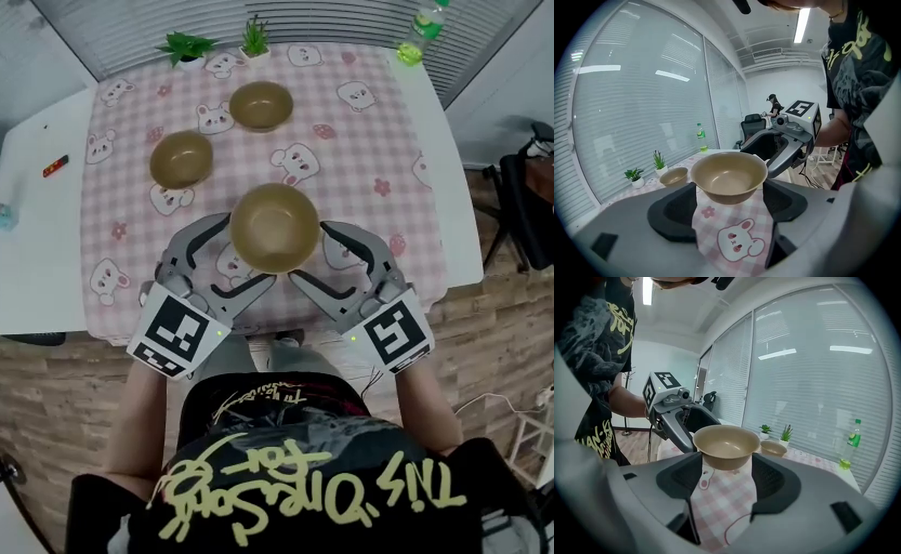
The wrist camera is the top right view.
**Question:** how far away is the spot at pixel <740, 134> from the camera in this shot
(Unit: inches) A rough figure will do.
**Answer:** 70 in

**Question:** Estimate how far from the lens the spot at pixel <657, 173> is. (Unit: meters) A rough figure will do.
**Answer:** 0.33 m

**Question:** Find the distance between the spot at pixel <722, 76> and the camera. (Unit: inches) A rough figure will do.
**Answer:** 45 in

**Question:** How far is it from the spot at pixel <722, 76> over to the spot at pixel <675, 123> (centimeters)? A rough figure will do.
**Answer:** 115 cm

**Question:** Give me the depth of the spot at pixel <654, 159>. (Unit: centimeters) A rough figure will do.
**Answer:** 33 cm

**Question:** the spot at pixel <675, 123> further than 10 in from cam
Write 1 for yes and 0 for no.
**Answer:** 1

